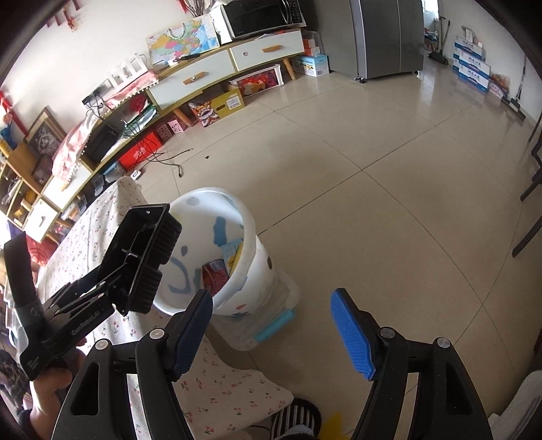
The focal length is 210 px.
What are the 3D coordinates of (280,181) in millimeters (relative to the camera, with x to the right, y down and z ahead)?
(29, -192, 690)

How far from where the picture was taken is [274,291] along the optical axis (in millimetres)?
393

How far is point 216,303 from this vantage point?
21.9 centimetres

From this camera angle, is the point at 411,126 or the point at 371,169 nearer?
the point at 371,169

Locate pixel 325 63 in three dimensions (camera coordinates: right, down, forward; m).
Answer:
(0.366, -1.214, 1.030)

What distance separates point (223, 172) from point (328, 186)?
1.342 ft

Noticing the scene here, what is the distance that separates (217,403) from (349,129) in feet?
3.14

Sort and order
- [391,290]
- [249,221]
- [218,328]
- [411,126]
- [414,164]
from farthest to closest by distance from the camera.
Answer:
[411,126]
[414,164]
[391,290]
[218,328]
[249,221]

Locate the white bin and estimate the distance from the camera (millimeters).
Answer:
[217,251], 426 millimeters

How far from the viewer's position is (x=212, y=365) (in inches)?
12.13

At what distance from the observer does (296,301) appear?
384mm

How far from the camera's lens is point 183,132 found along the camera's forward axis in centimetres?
106.7

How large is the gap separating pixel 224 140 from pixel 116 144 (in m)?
0.68

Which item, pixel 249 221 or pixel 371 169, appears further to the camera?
pixel 371 169

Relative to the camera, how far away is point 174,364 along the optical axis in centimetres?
5.7

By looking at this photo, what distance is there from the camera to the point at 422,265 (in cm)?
45.5

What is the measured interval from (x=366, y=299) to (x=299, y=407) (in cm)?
30.2

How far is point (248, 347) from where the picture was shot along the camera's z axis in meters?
0.36

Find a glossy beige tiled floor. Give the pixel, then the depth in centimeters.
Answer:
[356, 162], 66.0 centimeters
